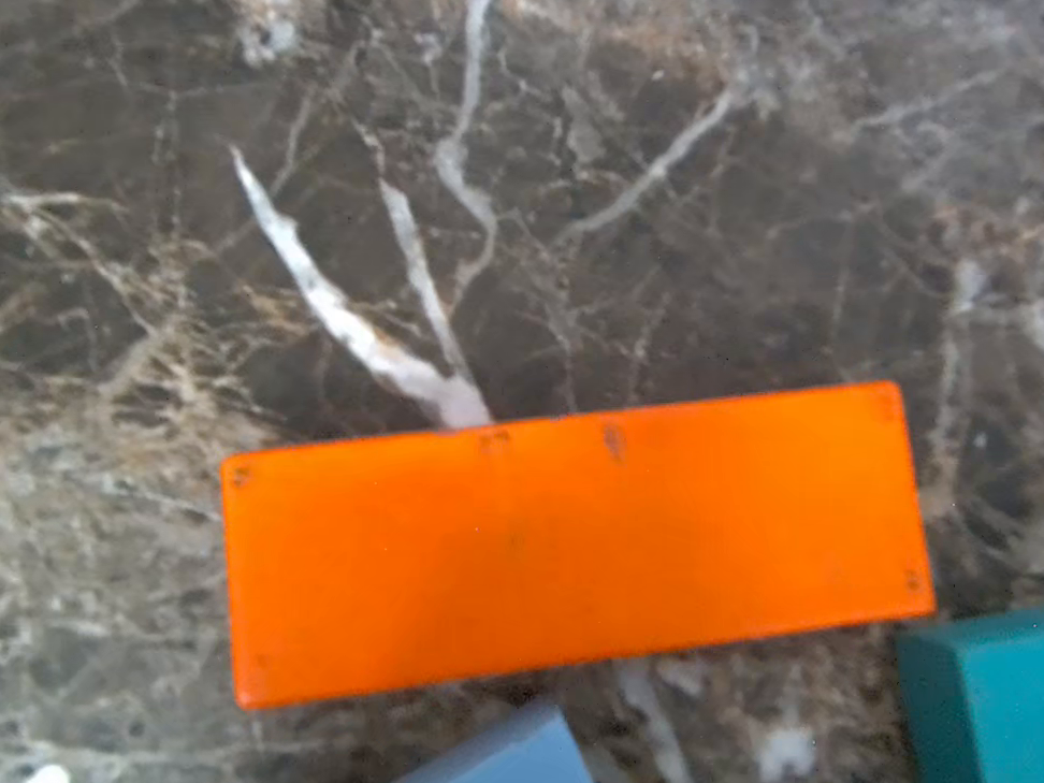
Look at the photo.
The estimated length of the orange block seen at (642, 531) is 8.8 cm.
